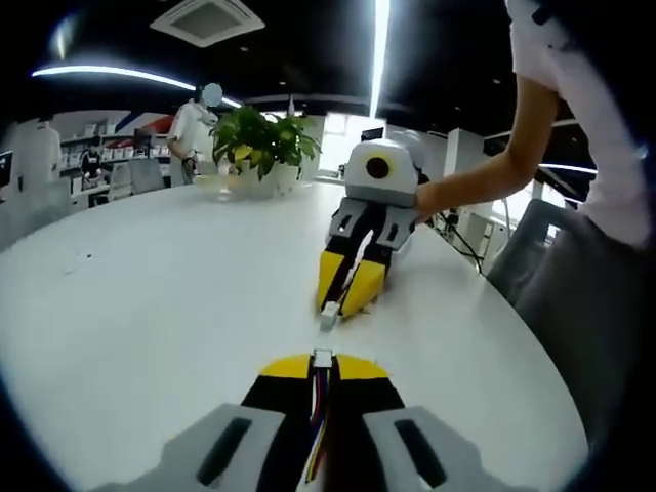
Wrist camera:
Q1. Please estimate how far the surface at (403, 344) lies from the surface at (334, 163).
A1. 198.0 inches.

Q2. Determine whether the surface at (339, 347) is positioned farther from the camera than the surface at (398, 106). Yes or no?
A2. No.

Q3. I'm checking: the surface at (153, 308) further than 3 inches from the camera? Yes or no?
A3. Yes.

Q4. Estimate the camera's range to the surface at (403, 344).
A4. 5.7 inches.

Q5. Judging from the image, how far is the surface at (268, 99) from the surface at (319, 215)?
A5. 197.7 inches.

